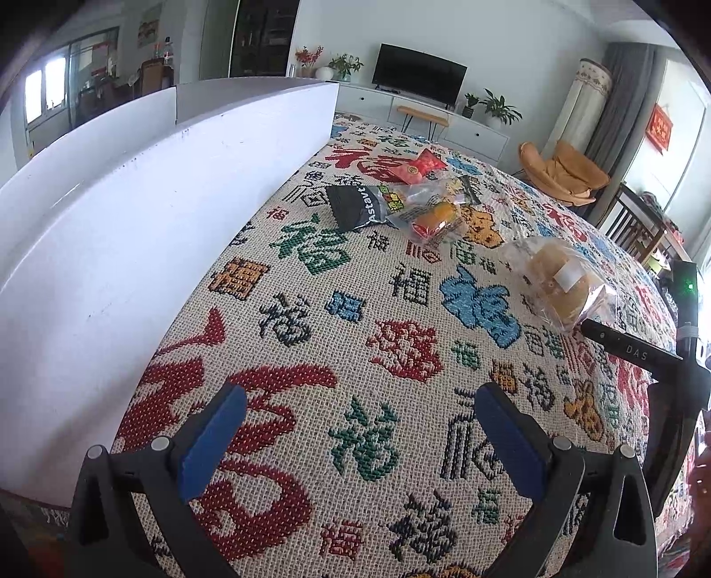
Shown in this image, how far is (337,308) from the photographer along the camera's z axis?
169mm

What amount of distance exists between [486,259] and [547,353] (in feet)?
0.352

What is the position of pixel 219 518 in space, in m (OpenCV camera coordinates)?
(-0.062, 0.094, 0.081)

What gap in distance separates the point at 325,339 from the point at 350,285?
46 mm

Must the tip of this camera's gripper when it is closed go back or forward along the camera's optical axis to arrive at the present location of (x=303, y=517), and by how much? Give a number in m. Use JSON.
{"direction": "back", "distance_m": 0.039}

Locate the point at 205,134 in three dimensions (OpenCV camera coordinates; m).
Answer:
(-0.081, -0.090, 0.106)

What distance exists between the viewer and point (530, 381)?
0.161 meters

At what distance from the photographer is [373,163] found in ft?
1.096

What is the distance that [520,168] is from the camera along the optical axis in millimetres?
2226

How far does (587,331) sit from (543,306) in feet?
0.248

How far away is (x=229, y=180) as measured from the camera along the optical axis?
152mm

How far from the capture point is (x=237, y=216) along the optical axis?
0.182 metres

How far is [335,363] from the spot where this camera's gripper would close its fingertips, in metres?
0.020

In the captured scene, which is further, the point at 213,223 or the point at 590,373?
the point at 590,373

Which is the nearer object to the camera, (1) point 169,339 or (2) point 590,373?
(1) point 169,339

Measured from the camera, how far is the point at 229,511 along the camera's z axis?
8.5 centimetres

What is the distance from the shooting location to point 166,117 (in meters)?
0.299

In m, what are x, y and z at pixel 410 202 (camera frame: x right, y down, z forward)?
(0.049, -0.099, 0.247)

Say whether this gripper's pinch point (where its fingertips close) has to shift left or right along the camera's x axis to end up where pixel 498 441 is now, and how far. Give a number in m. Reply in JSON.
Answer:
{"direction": "right", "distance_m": 0.049}

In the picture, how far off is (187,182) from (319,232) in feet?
0.390

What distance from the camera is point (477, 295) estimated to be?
20.5cm

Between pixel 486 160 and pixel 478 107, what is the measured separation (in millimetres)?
576

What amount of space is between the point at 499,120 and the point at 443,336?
2898mm

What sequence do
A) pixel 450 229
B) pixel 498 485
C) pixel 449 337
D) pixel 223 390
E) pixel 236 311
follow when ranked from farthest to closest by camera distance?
pixel 450 229
pixel 449 337
pixel 236 311
pixel 498 485
pixel 223 390

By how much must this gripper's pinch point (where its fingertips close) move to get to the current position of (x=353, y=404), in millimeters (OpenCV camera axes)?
(-3, 15, 2)

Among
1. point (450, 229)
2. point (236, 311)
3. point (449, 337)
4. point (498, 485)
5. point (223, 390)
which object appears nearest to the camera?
point (223, 390)
